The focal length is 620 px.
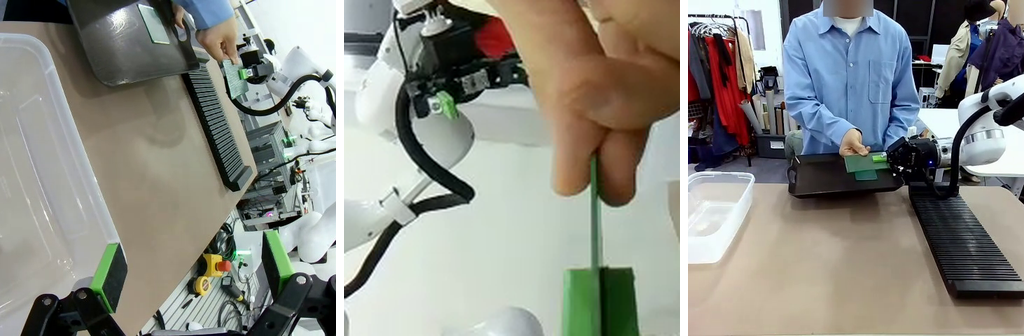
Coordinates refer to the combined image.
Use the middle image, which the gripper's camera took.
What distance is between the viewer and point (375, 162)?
1.926m

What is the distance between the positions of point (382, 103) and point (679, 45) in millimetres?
656

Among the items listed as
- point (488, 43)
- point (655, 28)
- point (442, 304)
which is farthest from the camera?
point (442, 304)

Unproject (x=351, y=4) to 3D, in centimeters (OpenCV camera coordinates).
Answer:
(-132.9, -130.8, 483.1)

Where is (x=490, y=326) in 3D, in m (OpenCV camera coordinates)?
(-0.036, 0.241, 0.926)

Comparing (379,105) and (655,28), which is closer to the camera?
(655,28)

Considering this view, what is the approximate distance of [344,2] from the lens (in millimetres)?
4669

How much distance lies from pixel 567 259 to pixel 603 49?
1.911 metres

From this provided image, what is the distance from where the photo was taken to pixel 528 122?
2010 millimetres

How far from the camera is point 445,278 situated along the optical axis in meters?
2.147

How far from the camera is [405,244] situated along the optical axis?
6.853 feet

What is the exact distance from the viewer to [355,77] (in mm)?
2192

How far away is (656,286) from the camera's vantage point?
6.665ft

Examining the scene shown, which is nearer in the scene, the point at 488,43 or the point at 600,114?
the point at 600,114

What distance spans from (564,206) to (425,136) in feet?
4.066

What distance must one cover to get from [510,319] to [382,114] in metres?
0.374

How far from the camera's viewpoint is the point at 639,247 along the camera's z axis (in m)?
1.970
